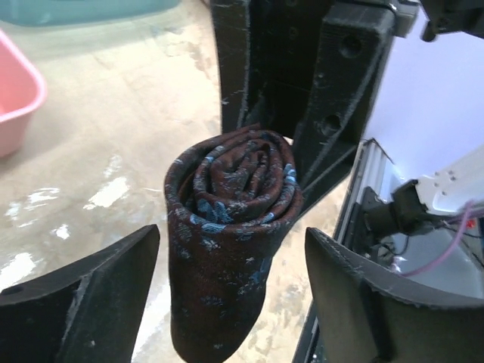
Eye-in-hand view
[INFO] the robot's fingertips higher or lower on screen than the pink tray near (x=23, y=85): Lower
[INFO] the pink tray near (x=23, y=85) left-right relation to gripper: Left
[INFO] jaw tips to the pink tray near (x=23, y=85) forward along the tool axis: 0.142 m
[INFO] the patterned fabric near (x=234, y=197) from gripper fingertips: 0.052 m
